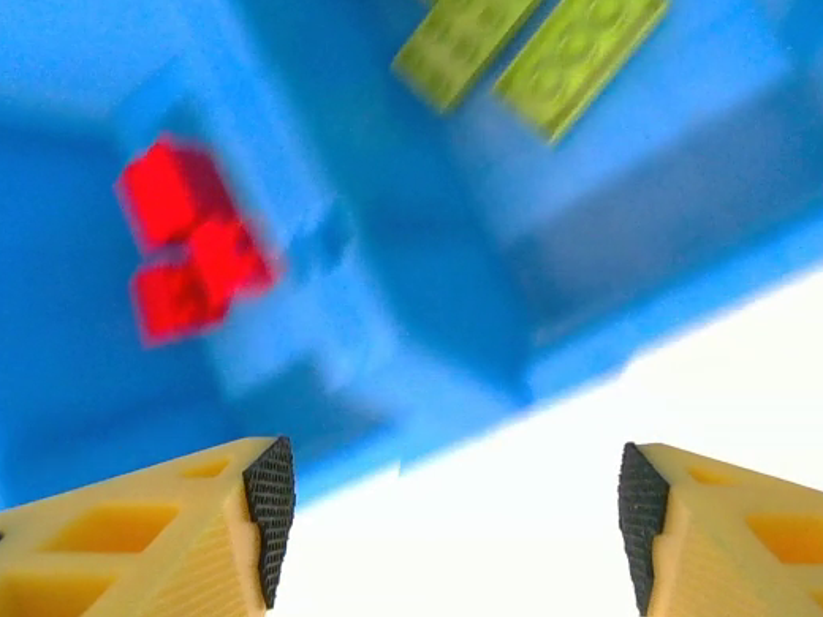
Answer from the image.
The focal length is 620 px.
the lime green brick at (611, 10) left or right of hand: right
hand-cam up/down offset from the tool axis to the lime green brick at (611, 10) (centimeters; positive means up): +4.8
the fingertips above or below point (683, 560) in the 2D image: above
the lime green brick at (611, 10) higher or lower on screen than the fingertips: higher
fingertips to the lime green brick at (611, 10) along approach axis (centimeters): 17.3
